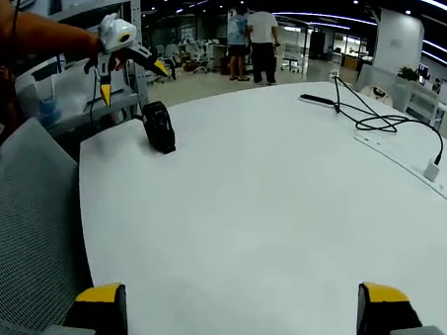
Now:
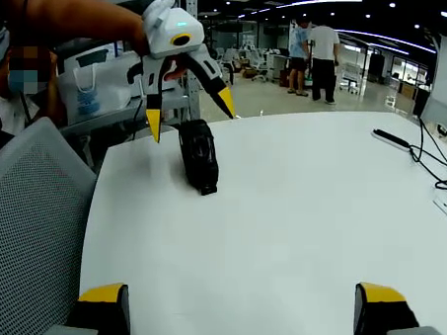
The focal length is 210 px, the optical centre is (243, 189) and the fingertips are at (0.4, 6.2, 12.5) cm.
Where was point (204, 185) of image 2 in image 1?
[166, 147]
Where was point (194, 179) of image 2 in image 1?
[158, 144]
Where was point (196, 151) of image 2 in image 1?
[158, 122]
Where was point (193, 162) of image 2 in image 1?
[156, 132]
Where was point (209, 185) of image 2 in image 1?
[170, 145]
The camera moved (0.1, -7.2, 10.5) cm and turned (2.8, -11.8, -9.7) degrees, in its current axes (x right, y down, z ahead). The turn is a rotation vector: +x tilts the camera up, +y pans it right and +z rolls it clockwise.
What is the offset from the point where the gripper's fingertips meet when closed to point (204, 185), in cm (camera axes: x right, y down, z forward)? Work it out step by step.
Match in image 1: (166, 147)
Lens distortion: too large to triangulate
Depth ~ 29.5 cm
Right of the camera = (x - centre x) * depth / focal length = (204 - 243) * 29.5 / 210 = -5.5 cm
Down from the camera = (y - centre y) * depth / focal length = (185 - 189) * 29.5 / 210 = -0.6 cm
Offset = (right, down, depth) - fingertips = (-5.5, -0.6, 29.5) - (0.4, 6.2, 12.5) = (-5.9, -6.8, 17.0) cm
Between the fingers? no
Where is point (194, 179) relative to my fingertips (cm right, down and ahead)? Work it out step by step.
Match in image 1: (158, 144)
Lens distortion: too large to triangulate
Depth ~ 30.1 cm
Right of the camera = (x - centre x) * depth / focal length = (194 - 243) * 30.1 / 210 = -7.0 cm
Down from the camera = (y - centre y) * depth / focal length = (179 - 189) * 30.1 / 210 = -1.4 cm
Offset = (right, down, depth) - fingertips = (-7.0, -1.4, 30.1) - (0.4, 6.2, 12.5) = (-7.4, -7.6, 17.6) cm
Between the fingers? no
